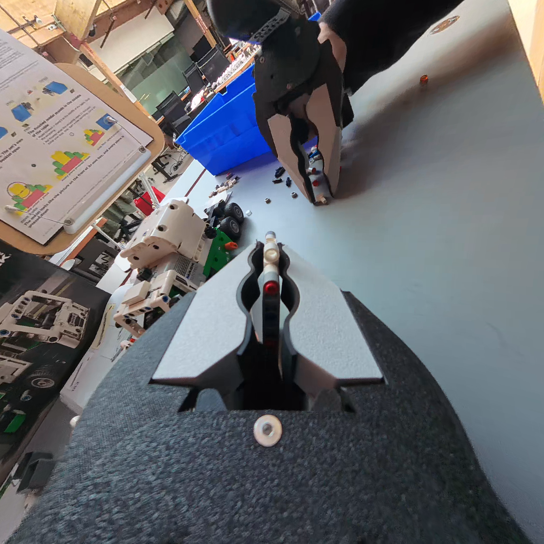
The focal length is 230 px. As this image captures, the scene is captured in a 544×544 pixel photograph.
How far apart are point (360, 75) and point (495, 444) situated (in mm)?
356

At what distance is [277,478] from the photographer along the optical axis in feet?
0.14

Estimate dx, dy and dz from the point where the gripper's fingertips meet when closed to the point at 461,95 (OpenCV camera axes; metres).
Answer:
(0.192, -0.165, 0.079)

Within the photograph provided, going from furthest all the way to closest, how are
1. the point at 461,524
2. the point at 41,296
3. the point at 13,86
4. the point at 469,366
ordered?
the point at 13,86 > the point at 41,296 > the point at 469,366 > the point at 461,524

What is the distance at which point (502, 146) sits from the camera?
0.573ft

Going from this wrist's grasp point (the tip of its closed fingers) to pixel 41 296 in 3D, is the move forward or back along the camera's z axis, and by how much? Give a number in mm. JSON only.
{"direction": "forward", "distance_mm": 186}

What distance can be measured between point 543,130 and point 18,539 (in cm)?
30.7

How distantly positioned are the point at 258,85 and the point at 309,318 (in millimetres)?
268

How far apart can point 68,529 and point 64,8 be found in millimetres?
8501

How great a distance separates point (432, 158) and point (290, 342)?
0.750 feet

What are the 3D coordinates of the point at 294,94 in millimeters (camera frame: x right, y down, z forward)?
(23, -183, 235)

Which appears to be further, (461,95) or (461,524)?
(461,95)

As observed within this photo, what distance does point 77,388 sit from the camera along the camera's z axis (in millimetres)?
314

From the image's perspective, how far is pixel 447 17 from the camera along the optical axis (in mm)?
345

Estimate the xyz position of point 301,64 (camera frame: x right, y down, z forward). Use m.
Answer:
(0.028, -0.198, 0.218)

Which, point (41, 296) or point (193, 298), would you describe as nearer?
point (193, 298)

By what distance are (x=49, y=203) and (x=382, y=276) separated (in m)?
0.53

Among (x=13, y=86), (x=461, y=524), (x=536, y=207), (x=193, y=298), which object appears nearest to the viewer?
(x=461, y=524)

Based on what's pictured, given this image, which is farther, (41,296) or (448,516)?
(41,296)

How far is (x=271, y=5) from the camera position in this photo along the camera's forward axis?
0.567 feet

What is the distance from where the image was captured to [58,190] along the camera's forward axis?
0.40 meters

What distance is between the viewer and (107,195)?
42.1cm

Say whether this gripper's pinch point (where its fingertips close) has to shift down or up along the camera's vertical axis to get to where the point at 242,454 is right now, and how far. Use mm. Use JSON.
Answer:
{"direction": "down", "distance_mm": 51}

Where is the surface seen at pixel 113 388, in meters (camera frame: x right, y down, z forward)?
(-0.043, 0.031, 0.061)

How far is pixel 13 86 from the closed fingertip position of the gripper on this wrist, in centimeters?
61.4

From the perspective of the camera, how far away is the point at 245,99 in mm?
359

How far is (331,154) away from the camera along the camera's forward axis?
0.757ft
